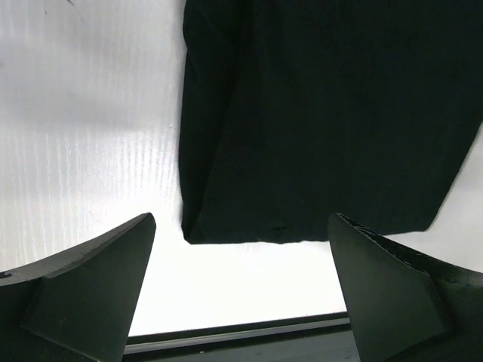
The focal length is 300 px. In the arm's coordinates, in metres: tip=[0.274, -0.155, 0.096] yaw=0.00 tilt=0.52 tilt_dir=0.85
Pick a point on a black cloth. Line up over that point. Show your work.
Black cloth: at (326, 107)
Where the gripper would land: (206, 167)
Gap right in the picture ≈ 0.095 m
Gap up in the picture ≈ 0.032 m
Picture right, in the arm's axes = (cos(yaw), sin(yaw)) = (cos(0.00), sin(0.00)) = (1.000, 0.000)
Picture up, in the arm's axes = (-sin(yaw), cos(yaw)) = (0.000, 1.000)
Move = gap right × picture right + gap up × picture up = 0.095 × (1.000, 0.000) + 0.032 × (0.000, 1.000) = (0.095, 0.032) m
Target = tip + move = (0.274, -0.155) + (0.095, 0.032) = (0.369, -0.123) m
Length of the move = √(0.095² + 0.032²) = 0.100 m
Lined up before the move (within 0.02 m)? 0.100 ≥ 0.02, so no
